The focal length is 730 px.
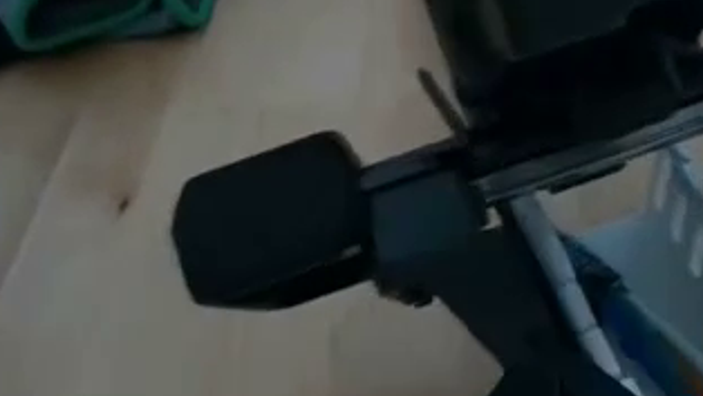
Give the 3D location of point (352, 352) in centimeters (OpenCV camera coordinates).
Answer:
(0.1, 4.8, 22.9)

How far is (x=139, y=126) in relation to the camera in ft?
1.103

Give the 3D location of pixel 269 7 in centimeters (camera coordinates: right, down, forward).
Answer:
(-3.7, -9.1, 37.6)

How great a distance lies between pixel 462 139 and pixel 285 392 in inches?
4.37

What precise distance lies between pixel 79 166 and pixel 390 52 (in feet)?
0.454

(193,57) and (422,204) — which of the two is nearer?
(422,204)

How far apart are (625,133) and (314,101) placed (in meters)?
0.186

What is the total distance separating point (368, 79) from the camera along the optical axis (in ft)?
1.055

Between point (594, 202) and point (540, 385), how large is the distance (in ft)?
0.559

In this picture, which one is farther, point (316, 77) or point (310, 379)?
point (316, 77)

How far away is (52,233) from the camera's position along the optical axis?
0.303 metres

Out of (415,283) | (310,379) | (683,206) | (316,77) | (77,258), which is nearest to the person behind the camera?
(415,283)

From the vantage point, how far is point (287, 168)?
0.148m

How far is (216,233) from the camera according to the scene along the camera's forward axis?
14.6cm

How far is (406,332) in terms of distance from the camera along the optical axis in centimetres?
23.0

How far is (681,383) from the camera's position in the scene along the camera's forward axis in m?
0.157

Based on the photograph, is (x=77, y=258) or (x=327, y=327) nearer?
(x=327, y=327)

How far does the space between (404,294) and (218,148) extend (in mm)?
183

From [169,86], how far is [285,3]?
2.80 inches

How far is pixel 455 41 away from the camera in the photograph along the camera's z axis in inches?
5.50

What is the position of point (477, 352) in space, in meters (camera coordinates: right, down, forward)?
(0.038, 0.047, 0.217)

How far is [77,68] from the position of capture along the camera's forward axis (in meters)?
0.380

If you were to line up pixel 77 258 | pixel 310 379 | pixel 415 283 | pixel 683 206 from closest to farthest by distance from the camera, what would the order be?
pixel 415 283 < pixel 683 206 < pixel 310 379 < pixel 77 258
